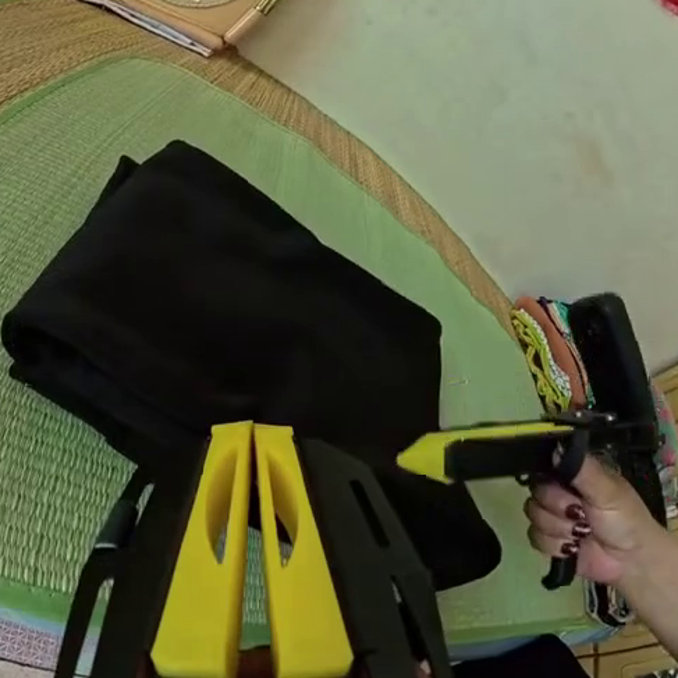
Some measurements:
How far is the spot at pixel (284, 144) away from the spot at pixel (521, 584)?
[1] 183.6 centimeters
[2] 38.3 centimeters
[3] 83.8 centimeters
3
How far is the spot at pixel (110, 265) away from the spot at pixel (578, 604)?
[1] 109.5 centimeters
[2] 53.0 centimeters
1
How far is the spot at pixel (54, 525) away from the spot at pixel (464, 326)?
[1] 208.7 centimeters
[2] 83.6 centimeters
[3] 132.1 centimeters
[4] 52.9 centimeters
2
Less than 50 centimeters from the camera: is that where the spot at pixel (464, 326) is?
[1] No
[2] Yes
1
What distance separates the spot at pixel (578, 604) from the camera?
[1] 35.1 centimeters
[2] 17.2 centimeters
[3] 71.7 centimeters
3
